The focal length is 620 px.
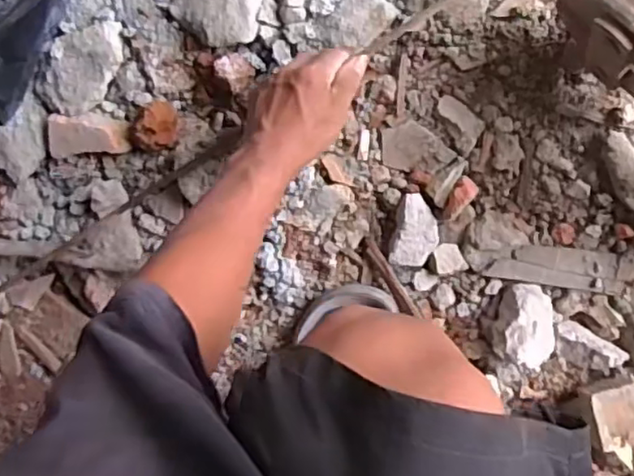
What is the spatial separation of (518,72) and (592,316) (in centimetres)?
24.1

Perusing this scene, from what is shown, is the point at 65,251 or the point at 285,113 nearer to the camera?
the point at 285,113

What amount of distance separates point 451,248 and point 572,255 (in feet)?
0.364

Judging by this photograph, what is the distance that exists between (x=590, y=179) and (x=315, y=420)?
16.31 inches

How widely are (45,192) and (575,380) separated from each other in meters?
0.560

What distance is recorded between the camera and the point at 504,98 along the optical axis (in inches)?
22.08

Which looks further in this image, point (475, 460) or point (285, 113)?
point (285, 113)

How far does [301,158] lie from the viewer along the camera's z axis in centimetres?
47.4

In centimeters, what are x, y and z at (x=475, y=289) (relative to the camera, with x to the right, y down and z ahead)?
(15.2, 4.6, 60.3)

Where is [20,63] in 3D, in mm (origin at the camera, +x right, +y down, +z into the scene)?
(-275, -163, 563)

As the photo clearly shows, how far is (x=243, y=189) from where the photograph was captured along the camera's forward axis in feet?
1.421

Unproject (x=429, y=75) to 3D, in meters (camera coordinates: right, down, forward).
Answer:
(0.105, -0.152, 0.560)

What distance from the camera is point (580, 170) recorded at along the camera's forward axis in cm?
55.7

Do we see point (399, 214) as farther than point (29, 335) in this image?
No

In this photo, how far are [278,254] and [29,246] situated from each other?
0.260 metres

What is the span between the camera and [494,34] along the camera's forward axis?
54.6cm

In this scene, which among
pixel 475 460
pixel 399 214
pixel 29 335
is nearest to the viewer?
pixel 475 460

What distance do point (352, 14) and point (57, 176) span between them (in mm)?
339

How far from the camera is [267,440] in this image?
25.7 centimetres

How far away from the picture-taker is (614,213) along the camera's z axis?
0.558m

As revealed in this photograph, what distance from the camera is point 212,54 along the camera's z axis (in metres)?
0.570

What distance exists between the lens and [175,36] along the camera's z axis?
57.1 cm

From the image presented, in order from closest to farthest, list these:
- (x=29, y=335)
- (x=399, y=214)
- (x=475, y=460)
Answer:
(x=475, y=460), (x=399, y=214), (x=29, y=335)
